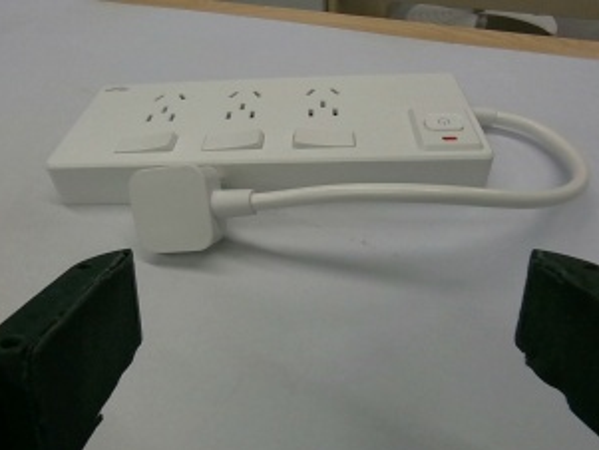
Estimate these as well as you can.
Ignoring the half of the frame that the plug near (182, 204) is missing from, which half remains to look at, right or left? left
After mirroring the image left-to-right, would the plug sit to the right or left of the power strip? right
